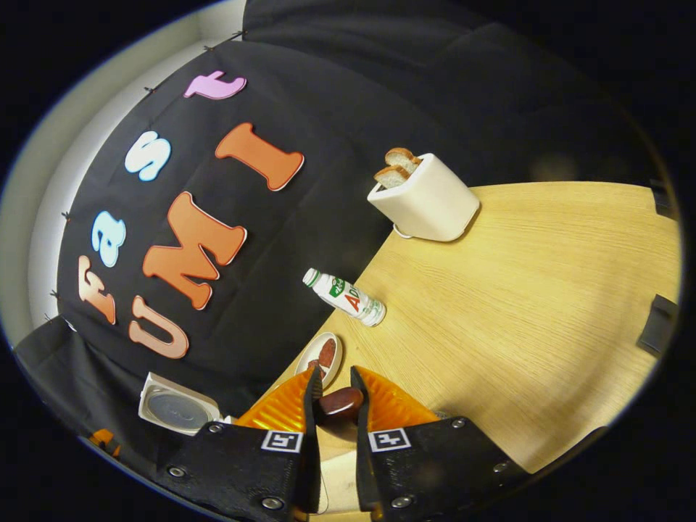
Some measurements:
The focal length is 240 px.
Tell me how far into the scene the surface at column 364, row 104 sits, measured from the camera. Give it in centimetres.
67.1 cm

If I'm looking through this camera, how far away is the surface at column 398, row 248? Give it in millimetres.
580 mm

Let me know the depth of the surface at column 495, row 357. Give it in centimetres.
19.3 cm

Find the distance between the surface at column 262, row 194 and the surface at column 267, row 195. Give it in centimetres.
1.4 cm

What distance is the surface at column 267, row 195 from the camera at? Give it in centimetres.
67.5 cm

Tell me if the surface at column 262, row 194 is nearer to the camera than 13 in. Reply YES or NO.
NO

